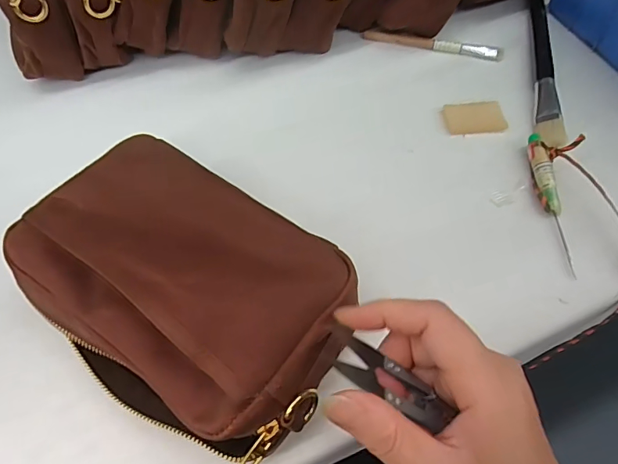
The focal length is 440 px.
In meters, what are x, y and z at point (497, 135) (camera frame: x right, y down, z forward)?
(0.153, -0.078, 0.362)

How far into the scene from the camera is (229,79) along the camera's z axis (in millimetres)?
429

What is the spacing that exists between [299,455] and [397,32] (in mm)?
388

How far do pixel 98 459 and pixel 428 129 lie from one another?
0.329 m

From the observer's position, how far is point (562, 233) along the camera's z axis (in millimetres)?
308

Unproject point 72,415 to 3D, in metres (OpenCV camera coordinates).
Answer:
(-0.139, 0.108, 0.259)

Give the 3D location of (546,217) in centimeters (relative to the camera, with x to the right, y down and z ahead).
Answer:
(16.8, -1.1, 31.5)

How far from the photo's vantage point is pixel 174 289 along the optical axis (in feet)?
0.708

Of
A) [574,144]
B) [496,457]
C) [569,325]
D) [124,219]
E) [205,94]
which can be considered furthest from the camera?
[205,94]

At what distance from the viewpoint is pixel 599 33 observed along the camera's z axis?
41.2 cm

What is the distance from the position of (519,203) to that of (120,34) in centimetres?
35.7

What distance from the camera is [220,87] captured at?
42.5 cm

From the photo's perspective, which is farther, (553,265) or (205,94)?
(205,94)

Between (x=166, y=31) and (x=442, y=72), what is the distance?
0.254 meters

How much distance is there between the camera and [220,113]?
1.342 ft

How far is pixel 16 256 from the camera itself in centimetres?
25.3

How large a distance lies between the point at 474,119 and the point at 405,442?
0.283 meters

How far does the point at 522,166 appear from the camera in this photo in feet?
1.123

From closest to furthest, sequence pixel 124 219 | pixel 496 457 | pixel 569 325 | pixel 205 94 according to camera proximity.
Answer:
1. pixel 496 457
2. pixel 124 219
3. pixel 569 325
4. pixel 205 94

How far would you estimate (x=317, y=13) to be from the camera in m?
0.386

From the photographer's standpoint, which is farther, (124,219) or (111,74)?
(111,74)

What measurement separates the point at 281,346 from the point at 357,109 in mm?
250
